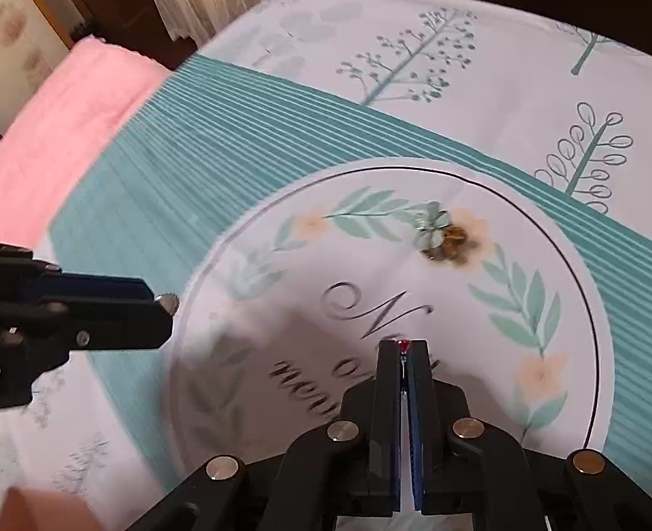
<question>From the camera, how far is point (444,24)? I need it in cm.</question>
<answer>About 23.6 cm from the camera.</answer>
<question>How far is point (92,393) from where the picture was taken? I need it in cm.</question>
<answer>20.6 cm or so.</answer>
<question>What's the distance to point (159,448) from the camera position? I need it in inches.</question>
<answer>I'd say 6.8 in.</answer>
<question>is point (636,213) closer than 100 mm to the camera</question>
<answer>No</answer>
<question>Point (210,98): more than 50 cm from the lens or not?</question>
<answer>No</answer>
